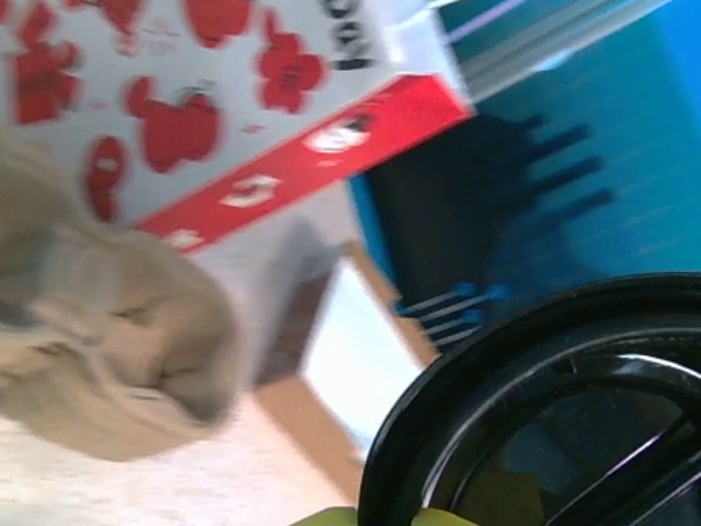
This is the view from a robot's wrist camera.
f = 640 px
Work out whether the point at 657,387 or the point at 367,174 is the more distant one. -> The point at 367,174.
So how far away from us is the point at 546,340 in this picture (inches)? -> 3.5 in.
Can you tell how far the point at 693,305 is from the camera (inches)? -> 3.4 in.
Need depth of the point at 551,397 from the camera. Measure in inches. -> 4.1 in.
